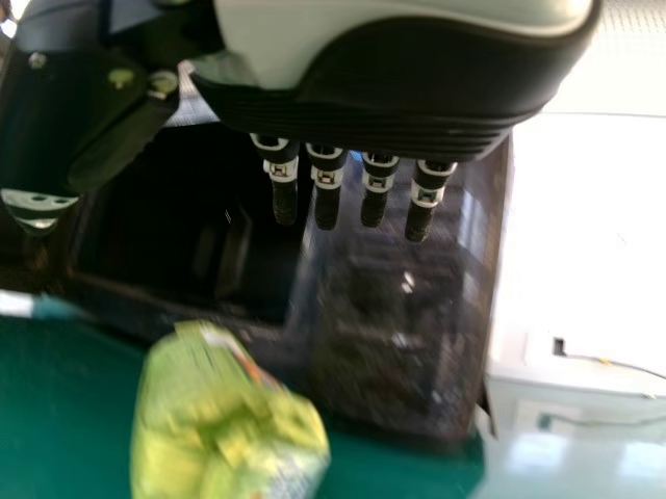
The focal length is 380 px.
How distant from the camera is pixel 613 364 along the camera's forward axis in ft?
1.75

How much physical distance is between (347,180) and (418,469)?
0.18 m

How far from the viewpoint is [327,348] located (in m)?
0.22

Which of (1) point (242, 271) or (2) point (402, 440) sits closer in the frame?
(2) point (402, 440)

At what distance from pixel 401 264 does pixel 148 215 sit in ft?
1.28

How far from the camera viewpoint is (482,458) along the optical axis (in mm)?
192

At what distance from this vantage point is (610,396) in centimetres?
50.0

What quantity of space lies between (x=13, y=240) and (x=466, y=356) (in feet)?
1.37

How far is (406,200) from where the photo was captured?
228 mm

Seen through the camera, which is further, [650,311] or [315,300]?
[650,311]

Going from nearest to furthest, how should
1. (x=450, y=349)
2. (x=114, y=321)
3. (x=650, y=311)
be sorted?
(x=450, y=349)
(x=114, y=321)
(x=650, y=311)

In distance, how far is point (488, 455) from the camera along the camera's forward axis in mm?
198

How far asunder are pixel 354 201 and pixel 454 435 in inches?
6.05

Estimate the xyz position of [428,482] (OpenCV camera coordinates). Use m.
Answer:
(0.039, 0.125, 0.155)

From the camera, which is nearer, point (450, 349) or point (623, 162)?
point (450, 349)

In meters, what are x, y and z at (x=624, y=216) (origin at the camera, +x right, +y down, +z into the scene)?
(0.546, -0.017, 0.624)

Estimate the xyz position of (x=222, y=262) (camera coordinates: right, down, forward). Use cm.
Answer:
(-20.9, 6.3, 61.6)

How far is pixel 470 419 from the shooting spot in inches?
7.64

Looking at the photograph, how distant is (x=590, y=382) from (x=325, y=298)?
579mm

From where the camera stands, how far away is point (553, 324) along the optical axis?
2.070 ft

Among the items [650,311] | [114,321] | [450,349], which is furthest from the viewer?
[650,311]

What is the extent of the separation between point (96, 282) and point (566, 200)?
79.1cm

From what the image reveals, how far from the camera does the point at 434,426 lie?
7.62 inches
